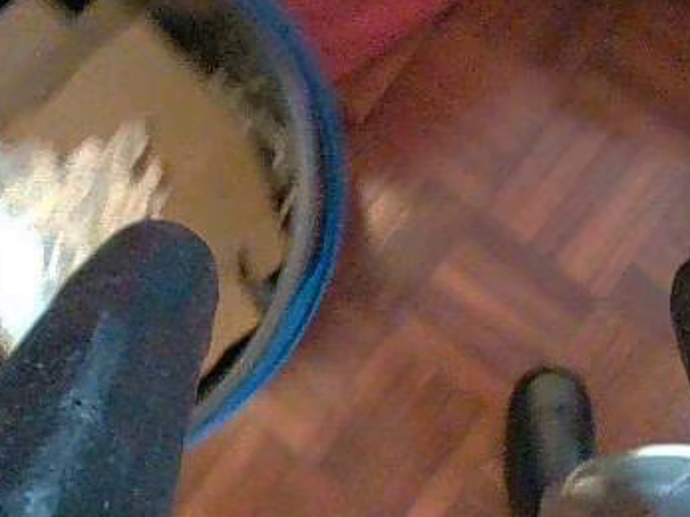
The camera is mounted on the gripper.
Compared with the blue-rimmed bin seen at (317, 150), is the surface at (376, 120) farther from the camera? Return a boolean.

True

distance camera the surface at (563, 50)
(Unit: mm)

658 mm.

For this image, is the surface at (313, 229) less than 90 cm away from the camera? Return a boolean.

True

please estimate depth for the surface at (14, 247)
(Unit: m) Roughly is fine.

0.51 m.

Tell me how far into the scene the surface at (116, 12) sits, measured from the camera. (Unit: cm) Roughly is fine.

48 cm.

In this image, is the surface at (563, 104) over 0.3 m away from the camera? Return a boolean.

True

